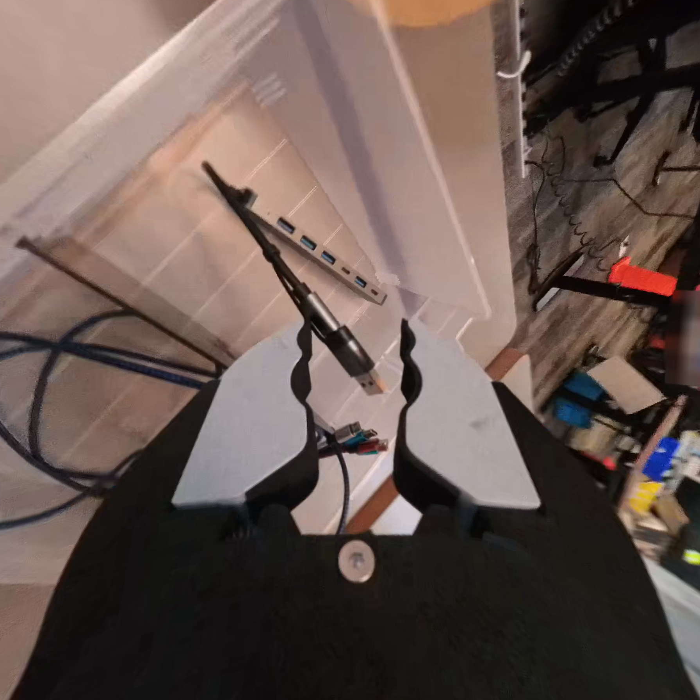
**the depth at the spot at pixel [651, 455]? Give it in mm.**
2351 mm.

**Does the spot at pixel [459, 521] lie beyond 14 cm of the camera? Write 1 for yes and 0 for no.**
0

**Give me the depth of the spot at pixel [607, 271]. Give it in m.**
2.490 m.

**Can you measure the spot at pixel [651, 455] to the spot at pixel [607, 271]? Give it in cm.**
145.5 cm.

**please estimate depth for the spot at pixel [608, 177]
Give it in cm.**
193.5 cm.

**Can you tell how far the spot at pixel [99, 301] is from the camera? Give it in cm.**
18.1 cm.

